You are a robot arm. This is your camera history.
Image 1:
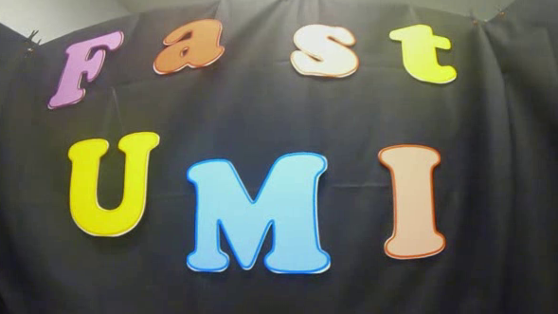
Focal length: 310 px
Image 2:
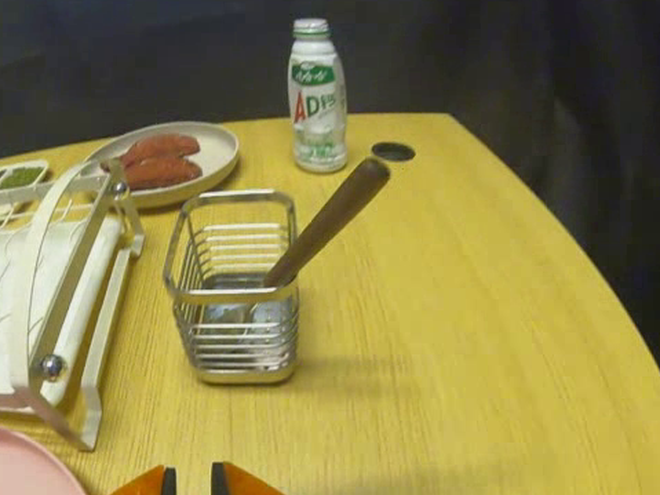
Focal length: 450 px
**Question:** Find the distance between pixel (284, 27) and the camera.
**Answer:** about 60.3 cm

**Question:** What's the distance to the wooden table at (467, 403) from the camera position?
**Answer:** about 26.0 cm

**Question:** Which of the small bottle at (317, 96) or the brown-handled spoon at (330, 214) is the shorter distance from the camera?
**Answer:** the brown-handled spoon

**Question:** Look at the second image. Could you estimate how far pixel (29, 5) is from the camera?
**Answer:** about 49.6 cm

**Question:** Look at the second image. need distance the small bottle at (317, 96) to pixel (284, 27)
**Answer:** about 25.6 cm

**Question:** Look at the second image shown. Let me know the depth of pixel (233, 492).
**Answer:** about 10.9 cm

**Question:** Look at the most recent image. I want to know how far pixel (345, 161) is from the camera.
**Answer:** about 52.0 cm

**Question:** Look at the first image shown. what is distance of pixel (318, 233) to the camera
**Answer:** about 67.8 cm

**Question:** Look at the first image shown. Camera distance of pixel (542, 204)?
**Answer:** about 56.8 cm

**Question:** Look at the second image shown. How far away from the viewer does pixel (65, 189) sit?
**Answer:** about 24.5 cm

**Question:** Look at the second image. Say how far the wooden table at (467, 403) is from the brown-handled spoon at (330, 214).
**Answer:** about 17.0 cm

